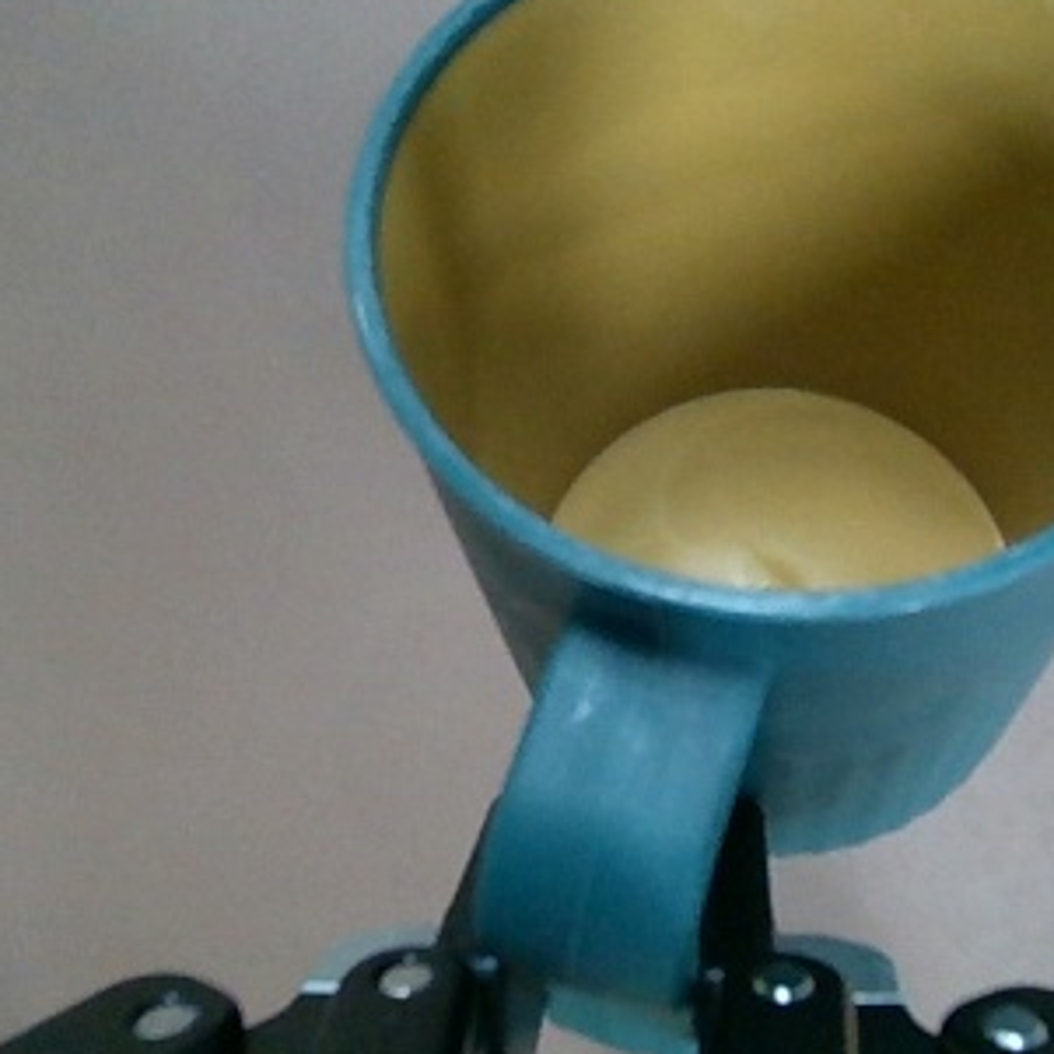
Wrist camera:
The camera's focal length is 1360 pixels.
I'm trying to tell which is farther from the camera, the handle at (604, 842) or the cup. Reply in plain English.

When the handle at (604, 842) and the cup are compared by camera distance, the farther is the cup.

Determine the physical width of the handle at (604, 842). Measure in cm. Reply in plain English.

The real-world width of the handle at (604, 842) is close to 1.9 cm.

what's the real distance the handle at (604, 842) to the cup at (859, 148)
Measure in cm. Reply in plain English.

The distance from the handle at (604, 842) to the cup at (859, 148) is 9.1 cm.

